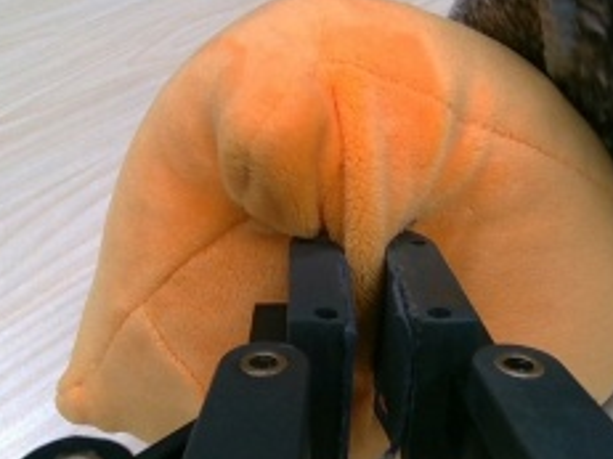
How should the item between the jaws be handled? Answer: Grip a fold gently, without straining the seams
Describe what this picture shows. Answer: A black gripper is pinching a soft orange plush item over a pale wood-grain surface, with something dark and furry in the top right corner.
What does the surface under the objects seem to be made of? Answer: Pale wood or wood-look laminate
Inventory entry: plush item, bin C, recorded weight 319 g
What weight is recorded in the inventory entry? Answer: 319 g
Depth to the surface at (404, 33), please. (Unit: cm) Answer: approx. 9.6 centimeters
